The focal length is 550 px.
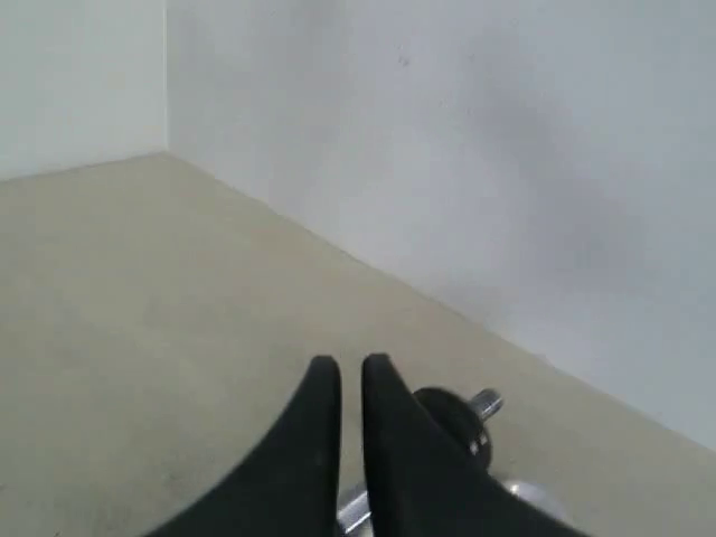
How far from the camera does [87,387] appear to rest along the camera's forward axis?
550 millimetres

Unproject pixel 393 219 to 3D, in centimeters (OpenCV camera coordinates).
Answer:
(5.5, -3.7, 80.6)

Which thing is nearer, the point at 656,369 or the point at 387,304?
the point at 656,369

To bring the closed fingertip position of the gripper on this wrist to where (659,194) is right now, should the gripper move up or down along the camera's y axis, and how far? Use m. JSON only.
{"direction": "up", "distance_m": 0.083}

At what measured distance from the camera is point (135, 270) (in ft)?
2.437

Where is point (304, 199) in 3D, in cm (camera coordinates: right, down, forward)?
(-8.5, -7.5, 91.8)

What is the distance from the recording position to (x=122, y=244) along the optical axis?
794mm

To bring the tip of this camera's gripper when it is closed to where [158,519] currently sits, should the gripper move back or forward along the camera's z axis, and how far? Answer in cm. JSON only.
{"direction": "forward", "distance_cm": 32.0}

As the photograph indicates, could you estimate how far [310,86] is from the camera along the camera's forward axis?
82.7 centimetres

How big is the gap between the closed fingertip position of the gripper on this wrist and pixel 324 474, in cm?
4.6

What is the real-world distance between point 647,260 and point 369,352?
1.063ft

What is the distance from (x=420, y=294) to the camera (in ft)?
2.645

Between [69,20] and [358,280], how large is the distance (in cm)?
59.9

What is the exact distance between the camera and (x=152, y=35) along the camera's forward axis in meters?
0.974

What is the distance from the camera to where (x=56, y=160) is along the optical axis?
94.3 centimetres

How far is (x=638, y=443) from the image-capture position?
608 millimetres

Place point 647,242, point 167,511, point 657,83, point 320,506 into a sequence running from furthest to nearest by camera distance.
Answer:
point 647,242
point 657,83
point 167,511
point 320,506

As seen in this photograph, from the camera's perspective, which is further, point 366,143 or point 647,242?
point 366,143

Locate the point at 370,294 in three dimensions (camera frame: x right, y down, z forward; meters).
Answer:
(0.021, 0.071, 0.784)

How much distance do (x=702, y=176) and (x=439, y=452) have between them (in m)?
0.567

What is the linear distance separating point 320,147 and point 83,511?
57.4 centimetres

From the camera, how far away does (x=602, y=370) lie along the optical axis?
2.188 feet

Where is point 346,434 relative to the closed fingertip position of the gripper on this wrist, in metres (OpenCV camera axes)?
(-0.009, 0.156, 0.428)

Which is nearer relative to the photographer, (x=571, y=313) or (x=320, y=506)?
(x=320, y=506)

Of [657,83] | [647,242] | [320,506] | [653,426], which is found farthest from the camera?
[653,426]

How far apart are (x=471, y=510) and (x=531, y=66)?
617mm

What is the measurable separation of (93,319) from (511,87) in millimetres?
548
